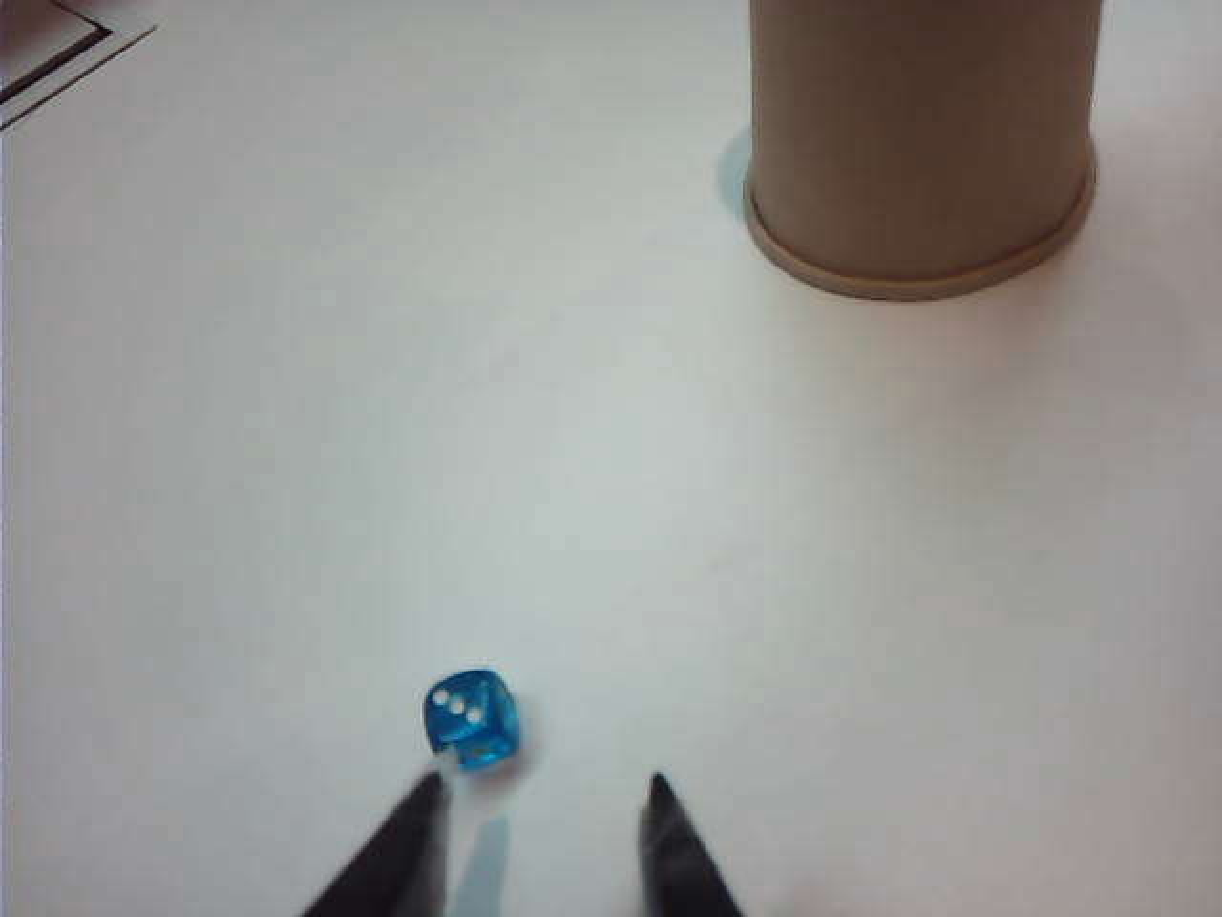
(1) Report the depth value at the tiny glossy blue die. Round it.
Solution: 5 in.
